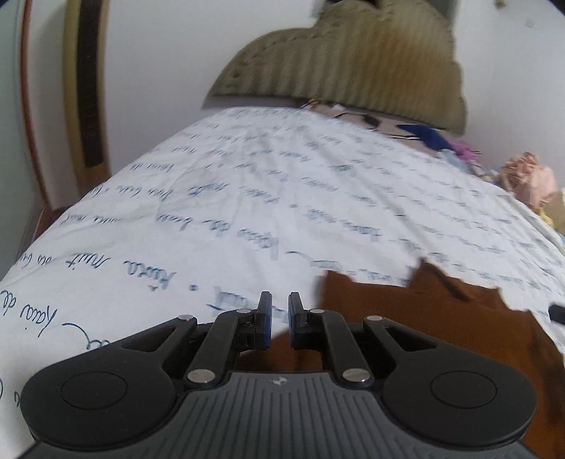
- line length the point at [231, 303] to the point at [347, 97] (centimeters): 121.6
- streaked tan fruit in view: No.
- pixel of the olive ribbed headboard: [353, 59]
- larger camera distance the point at [248, 384] or the brown garment at [423, 317]: brown garment at [423, 317]
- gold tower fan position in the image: Not in frame.
- distance between the point at [242, 262] and the point at [107, 259] (centimeters): 11.3
